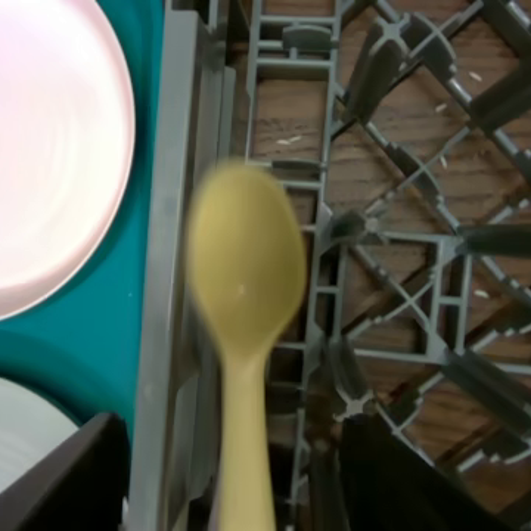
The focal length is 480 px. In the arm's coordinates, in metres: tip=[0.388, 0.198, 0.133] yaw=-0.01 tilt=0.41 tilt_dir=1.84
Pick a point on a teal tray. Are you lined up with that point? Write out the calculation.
Teal tray: pixel (64, 348)
Where the gripper would land: (265, 328)
Error right in the picture ≈ -0.102 m
Error up in the picture ≈ -0.015 m
Picture right, in the arm's axes = (cos(yaw), sin(yaw)) = (cos(-0.01), sin(-0.01)) = (1.000, -0.010)
Picture up, in the arm's axes = (-sin(yaw), cos(yaw)) = (0.010, 1.000)
Move = error right × picture right + error up × picture up = -0.102 × (1.000, -0.010) + (-0.015) × (0.010, 1.000) = (-0.102, -0.014) m
New position = tip + move = (0.388, 0.198) + (-0.102, -0.014) = (0.286, 0.184) m
Length of the move = √((-0.102)² + (-0.014)²) = 0.103 m
Lined up (within 0.02 m)? 0.103 ≥ 0.02, so no
